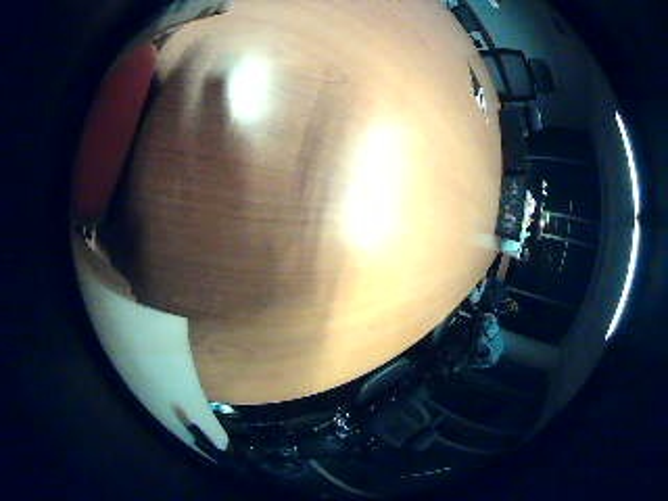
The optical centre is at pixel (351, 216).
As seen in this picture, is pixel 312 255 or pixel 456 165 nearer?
pixel 312 255

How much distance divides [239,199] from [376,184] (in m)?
0.102

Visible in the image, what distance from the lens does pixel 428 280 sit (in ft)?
0.727

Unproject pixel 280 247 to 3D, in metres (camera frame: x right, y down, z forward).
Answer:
(-0.046, 0.022, 0.093)

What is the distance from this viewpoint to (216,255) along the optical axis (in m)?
0.070

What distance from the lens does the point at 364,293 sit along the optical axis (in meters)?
0.142

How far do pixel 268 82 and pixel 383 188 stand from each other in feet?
0.388

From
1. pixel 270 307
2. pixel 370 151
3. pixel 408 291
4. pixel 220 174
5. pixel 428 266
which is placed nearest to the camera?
pixel 220 174

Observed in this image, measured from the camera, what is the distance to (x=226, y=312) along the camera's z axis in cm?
7.4

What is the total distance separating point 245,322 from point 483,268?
0.886 metres

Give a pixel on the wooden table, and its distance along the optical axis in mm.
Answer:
(314,209), 102 mm

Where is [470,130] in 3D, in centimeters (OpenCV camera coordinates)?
(25.6, -18.0, 26.0)

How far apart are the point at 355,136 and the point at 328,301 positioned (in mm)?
135

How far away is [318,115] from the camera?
9.3 cm

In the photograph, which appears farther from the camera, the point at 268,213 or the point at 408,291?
the point at 408,291

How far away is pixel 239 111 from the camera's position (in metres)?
0.066

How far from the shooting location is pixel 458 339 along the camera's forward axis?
126.9cm

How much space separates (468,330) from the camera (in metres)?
1.300
